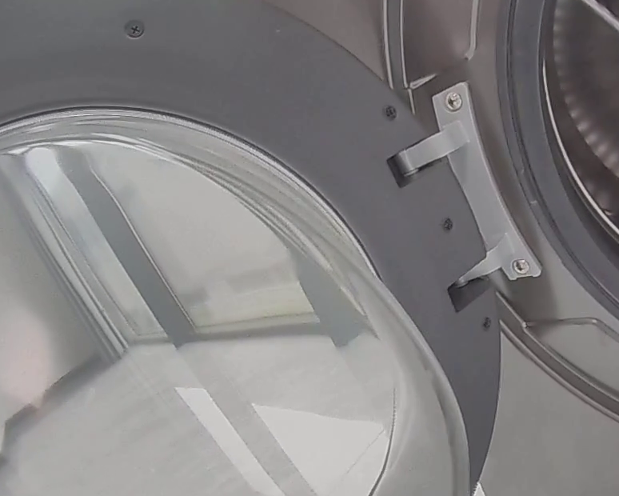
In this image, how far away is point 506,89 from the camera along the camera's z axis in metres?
0.213

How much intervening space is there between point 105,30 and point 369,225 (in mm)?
152

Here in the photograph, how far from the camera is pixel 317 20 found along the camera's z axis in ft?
0.865

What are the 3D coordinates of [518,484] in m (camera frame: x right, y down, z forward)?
(0.206, 0.226, 0.336)

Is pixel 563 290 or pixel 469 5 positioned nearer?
pixel 469 5

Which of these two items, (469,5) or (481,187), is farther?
(481,187)

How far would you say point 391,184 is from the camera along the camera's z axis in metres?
0.210

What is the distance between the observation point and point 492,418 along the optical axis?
230mm

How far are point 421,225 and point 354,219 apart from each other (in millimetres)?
39

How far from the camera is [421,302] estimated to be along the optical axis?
0.215 metres

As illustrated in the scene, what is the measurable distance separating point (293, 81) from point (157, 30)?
66mm

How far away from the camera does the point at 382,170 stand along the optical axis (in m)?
0.208

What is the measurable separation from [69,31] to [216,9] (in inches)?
2.61

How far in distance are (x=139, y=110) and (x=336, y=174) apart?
3.69 inches

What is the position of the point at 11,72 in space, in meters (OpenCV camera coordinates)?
(-0.127, -0.079, 0.152)

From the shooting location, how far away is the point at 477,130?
23.6 cm

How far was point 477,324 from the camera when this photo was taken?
0.227m

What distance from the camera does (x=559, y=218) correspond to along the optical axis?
0.222 m

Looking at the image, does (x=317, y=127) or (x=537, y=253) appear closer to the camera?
(x=317, y=127)

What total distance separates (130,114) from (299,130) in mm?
76

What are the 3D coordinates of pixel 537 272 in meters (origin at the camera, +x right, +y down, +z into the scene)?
(0.146, 0.013, 0.246)
